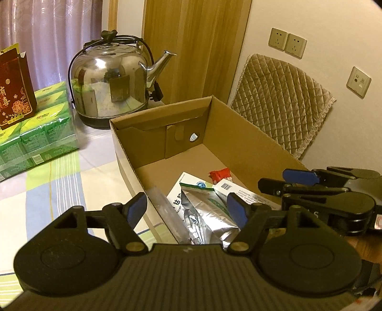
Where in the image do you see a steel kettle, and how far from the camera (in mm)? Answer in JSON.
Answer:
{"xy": [109, 83], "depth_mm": 378}

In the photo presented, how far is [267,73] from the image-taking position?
629 millimetres

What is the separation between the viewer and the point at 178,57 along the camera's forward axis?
0.591 meters

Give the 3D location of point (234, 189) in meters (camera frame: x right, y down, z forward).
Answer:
(0.073, 0.057, 0.272)

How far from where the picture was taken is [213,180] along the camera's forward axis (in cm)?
34.3

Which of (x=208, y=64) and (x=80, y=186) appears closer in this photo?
(x=80, y=186)

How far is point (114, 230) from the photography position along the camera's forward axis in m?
0.070

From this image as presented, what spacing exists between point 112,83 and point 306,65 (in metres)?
0.679

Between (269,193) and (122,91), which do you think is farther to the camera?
(122,91)

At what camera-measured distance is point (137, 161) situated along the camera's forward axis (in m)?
0.337

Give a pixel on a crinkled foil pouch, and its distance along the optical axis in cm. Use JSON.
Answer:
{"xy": [205, 215], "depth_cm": 22.2}

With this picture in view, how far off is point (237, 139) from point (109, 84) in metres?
0.321

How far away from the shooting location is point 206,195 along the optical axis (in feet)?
0.870

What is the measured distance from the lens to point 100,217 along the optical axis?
86mm

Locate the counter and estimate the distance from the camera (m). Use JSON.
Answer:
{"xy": [59, 181], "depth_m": 0.295}

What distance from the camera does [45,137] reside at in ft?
0.931

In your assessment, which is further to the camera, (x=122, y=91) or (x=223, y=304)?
(x=122, y=91)

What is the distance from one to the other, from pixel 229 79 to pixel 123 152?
0.773m

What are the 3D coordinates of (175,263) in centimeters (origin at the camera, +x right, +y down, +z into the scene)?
(-0.4, 3.7, 5.2)

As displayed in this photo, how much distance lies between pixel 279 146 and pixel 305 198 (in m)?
0.148
